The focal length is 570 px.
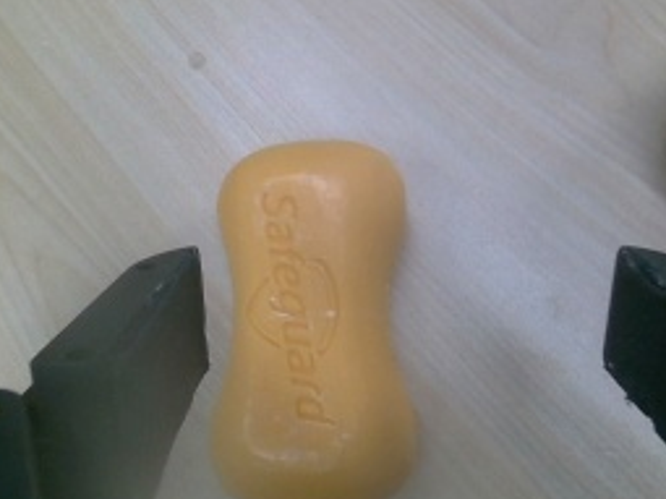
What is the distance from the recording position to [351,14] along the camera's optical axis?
0.186 m

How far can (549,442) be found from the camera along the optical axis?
0.146 metres

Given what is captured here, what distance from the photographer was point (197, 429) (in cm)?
16.2

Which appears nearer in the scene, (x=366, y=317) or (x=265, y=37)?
(x=366, y=317)

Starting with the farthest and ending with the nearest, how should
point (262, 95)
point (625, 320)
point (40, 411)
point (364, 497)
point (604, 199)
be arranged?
point (262, 95)
point (604, 199)
point (364, 497)
point (625, 320)
point (40, 411)

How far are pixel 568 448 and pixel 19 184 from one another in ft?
0.614

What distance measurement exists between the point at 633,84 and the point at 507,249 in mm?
63

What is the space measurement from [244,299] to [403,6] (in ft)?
0.366

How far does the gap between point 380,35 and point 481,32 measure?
32 mm

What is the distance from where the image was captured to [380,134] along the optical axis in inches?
6.86

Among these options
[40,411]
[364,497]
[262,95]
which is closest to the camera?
[40,411]

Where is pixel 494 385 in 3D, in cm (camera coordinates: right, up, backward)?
(4.4, -3.7, -15.1)

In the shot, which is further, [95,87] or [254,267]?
[95,87]

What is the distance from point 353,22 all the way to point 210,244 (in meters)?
0.086

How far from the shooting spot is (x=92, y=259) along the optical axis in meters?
0.181

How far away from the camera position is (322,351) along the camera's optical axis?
13.0 cm

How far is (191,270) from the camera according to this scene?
0.312 ft

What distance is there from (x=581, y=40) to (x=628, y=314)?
0.370ft

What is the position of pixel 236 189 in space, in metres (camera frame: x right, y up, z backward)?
(-0.024, 0.015, -0.143)

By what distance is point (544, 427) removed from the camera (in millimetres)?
147

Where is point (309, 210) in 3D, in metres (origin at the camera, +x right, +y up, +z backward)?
(-0.005, 0.009, -0.138)

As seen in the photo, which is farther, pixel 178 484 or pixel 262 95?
pixel 262 95

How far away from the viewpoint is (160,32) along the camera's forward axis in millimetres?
198
